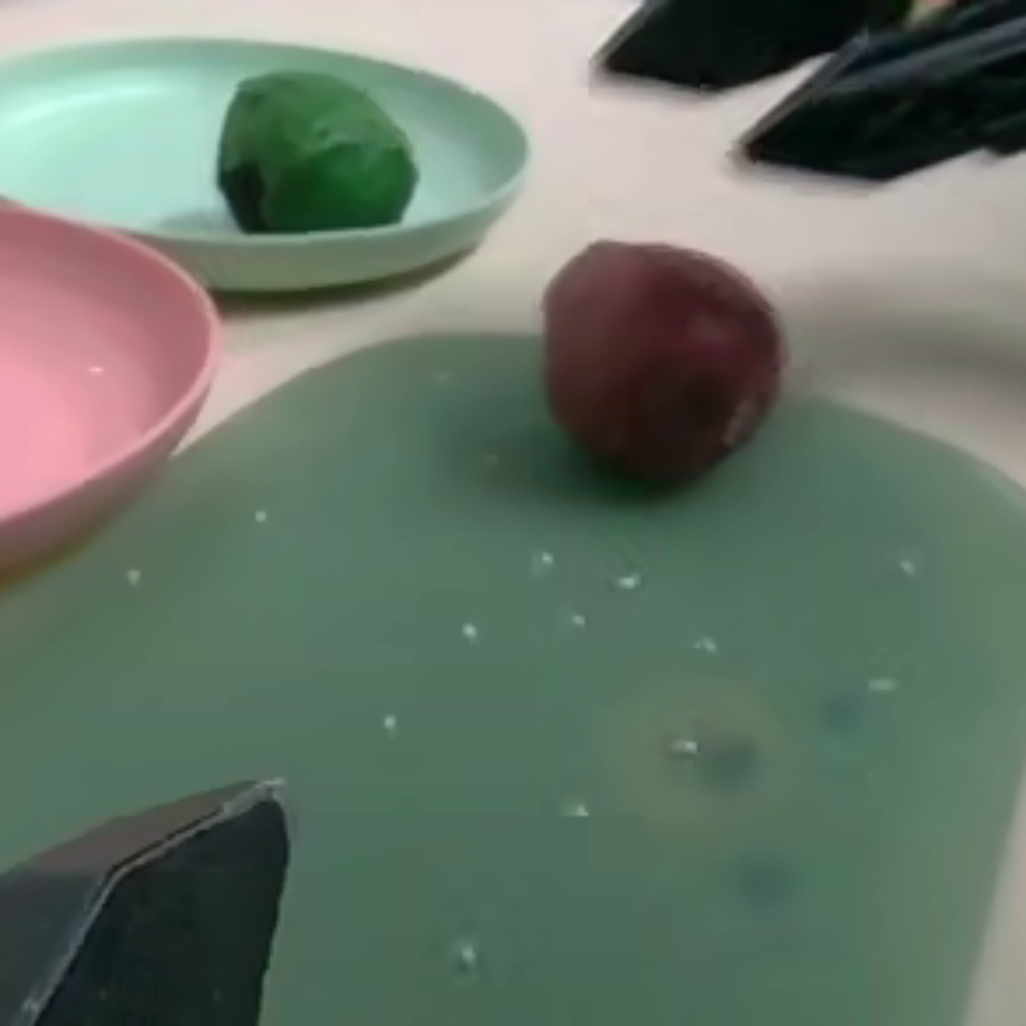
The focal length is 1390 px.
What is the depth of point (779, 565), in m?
0.32
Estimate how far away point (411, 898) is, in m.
0.23
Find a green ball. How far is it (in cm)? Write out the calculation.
Location: (313, 159)
Endpoints: (222, 154), (411, 154)
Size in pixels = 411 − 222 = 189 px
Real size ≈ 5.5 cm
Depth = focal length × real size ÷ size in pixels = 1390 × 5.5 ÷ 189 = 40.4 cm
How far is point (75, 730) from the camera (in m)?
0.26
